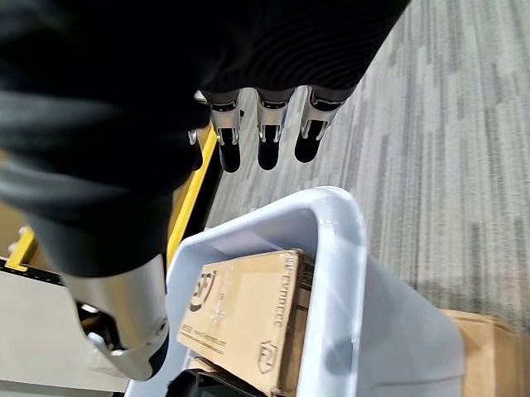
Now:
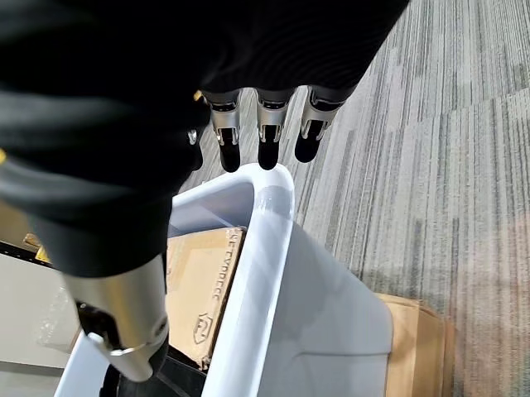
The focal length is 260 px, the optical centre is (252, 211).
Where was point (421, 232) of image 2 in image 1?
[479, 237]
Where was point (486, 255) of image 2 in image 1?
out of view
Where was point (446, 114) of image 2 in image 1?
[490, 108]
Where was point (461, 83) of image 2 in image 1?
[503, 74]
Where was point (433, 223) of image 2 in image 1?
[492, 226]
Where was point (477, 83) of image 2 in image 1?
[521, 71]
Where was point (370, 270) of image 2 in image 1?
[425, 282]
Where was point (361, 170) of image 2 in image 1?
[401, 175]
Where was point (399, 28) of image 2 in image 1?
[424, 26]
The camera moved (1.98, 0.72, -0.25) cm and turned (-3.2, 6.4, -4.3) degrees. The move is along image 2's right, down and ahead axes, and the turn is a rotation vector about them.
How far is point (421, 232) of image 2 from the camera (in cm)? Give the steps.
Same point in image 1: (479, 237)
Lens distortion: small
Without the rotation = (479, 237) rotated by (3.2, -6.4, 4.3) degrees = (429, 235)
Disparity in x = 429 - 421 = 8 px, too small to triangulate
Depth ≈ 59.1 cm
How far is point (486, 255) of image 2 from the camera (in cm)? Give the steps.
Same point in image 1: out of view, so can't triangulate
Depth ≈ 49.5 cm
